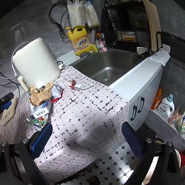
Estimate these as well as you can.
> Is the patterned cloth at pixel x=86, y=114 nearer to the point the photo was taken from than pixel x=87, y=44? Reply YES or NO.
YES
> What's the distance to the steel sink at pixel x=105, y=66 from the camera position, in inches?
25 in
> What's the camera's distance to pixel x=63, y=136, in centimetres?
21 cm
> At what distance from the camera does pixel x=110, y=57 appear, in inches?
23 in
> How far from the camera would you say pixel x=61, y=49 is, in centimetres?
59 cm
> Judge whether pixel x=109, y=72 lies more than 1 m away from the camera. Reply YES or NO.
NO
